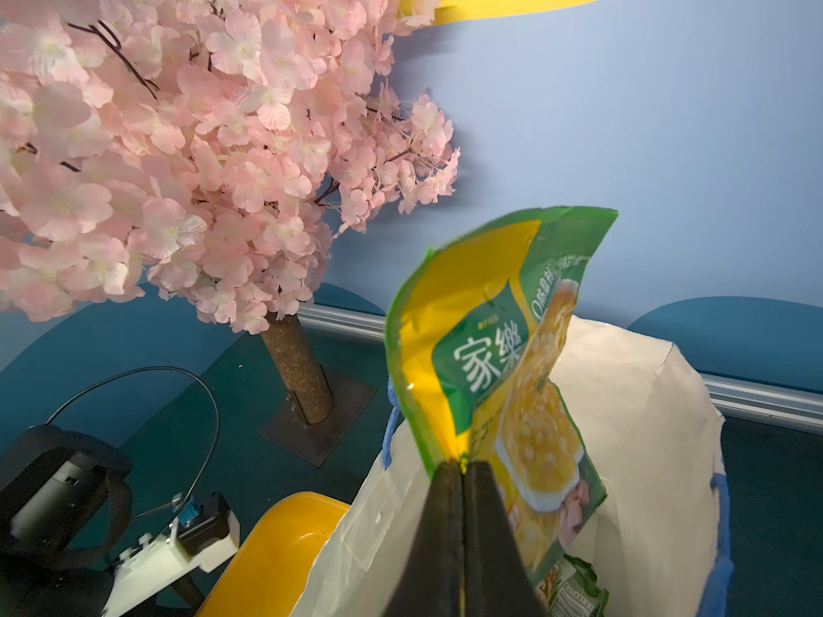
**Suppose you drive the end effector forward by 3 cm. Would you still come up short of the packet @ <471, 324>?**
No

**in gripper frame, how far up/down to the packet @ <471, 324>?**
4.1 cm up

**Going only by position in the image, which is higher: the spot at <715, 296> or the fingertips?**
The spot at <715, 296>

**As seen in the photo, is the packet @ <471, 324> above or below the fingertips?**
Above

